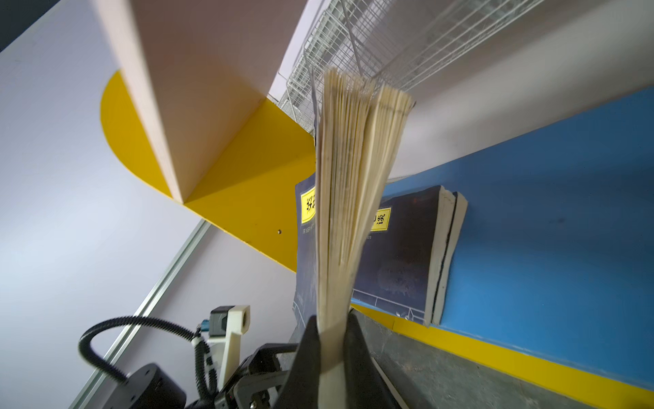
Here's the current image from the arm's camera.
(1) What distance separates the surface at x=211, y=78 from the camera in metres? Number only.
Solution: 0.137
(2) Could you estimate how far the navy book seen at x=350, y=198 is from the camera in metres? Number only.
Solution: 0.079
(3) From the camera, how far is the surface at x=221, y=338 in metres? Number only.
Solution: 0.305
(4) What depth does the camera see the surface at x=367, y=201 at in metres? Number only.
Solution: 0.080
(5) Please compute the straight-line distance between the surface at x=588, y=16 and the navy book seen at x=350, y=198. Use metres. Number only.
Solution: 0.369
